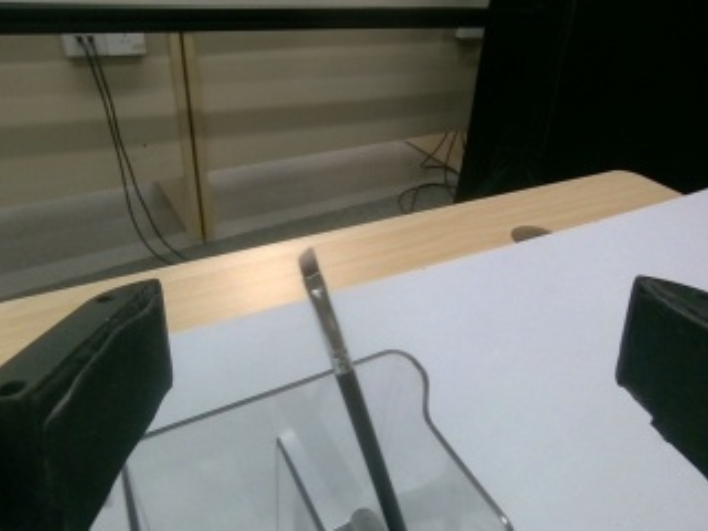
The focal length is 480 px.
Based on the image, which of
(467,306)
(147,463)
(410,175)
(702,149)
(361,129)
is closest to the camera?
(147,463)

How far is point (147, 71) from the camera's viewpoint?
1163 mm

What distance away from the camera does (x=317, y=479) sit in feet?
0.50

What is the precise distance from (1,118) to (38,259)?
17.04 inches

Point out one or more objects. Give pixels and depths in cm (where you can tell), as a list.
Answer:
- holder [419, 450]: 14.9 cm
- brush [339, 357]

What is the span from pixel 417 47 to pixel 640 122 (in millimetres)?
736

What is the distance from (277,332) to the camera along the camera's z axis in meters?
0.29

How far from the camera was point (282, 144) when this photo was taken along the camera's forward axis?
1.49 metres

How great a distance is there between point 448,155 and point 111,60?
1.27m

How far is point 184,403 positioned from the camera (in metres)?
0.25

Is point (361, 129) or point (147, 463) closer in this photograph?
point (147, 463)

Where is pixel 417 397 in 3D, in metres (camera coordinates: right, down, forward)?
(0.019, 0.041, 0.149)

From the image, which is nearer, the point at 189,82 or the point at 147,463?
the point at 147,463

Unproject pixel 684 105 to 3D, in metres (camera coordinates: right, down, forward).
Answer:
(0.706, -0.343, 1.030)

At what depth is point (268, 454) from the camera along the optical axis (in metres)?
0.14

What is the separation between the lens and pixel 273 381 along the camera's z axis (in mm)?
263

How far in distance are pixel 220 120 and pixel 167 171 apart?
20.6cm

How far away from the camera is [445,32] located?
158.6 centimetres
